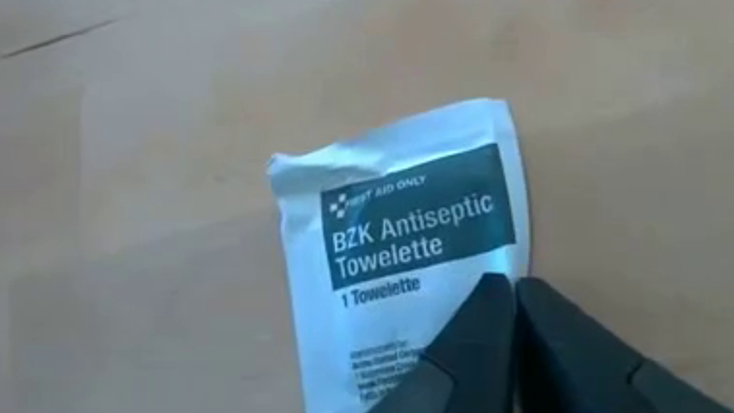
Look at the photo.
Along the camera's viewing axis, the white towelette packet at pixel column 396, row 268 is 0.105 metres out.
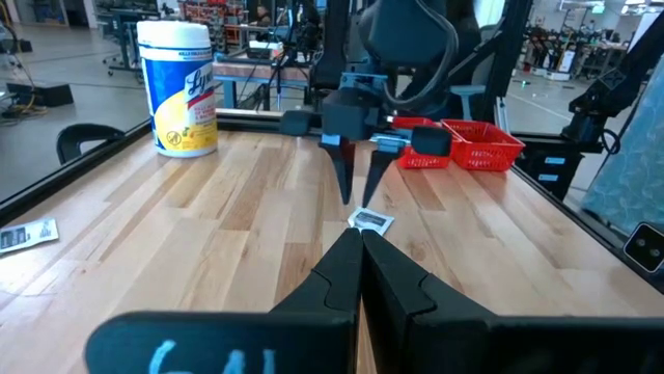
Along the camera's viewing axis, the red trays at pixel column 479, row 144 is 0.594 metres out.
